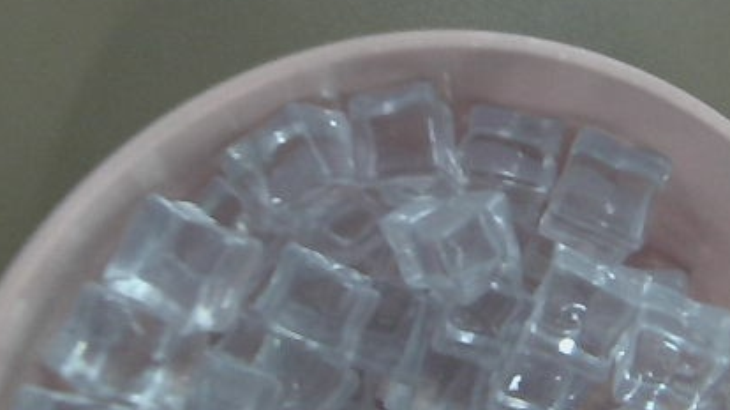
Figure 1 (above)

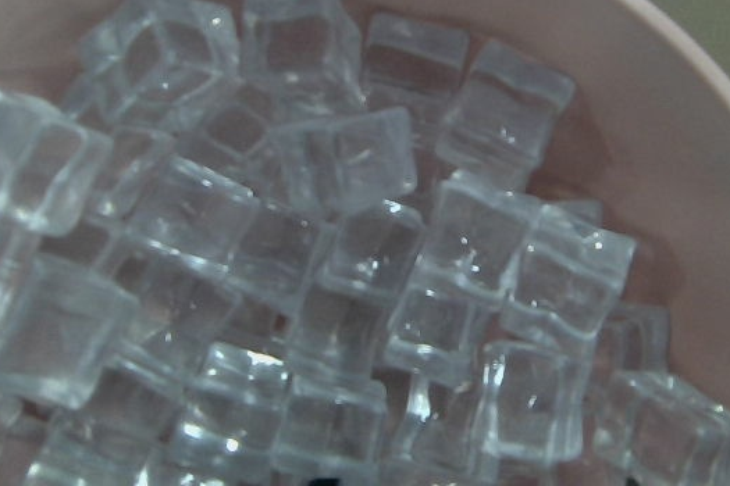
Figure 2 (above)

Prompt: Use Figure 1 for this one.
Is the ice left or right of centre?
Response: right

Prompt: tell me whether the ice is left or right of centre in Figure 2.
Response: right

